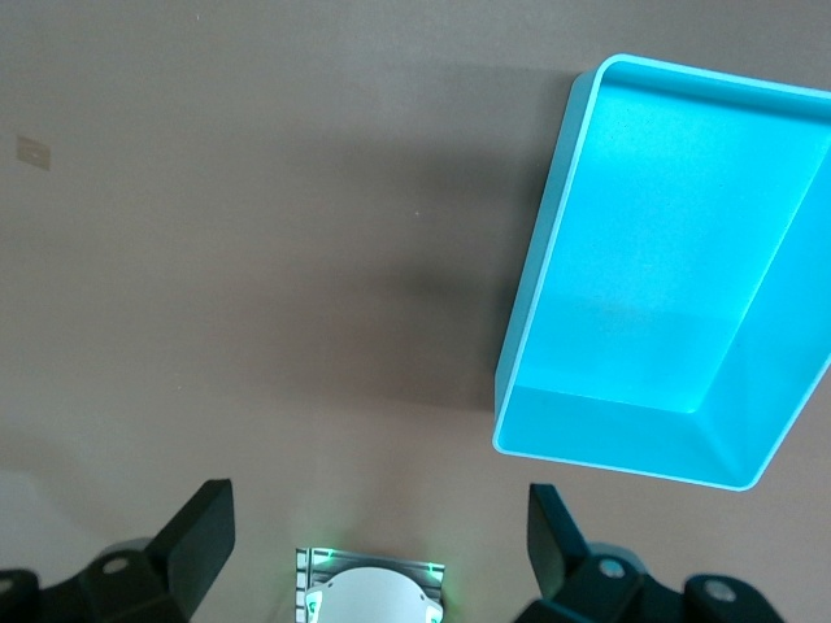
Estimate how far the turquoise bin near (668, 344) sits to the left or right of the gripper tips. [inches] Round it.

Right 10 inches

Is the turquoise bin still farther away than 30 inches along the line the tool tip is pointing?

Nope

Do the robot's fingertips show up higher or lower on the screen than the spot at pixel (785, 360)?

Lower

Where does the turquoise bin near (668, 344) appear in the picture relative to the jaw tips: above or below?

Above

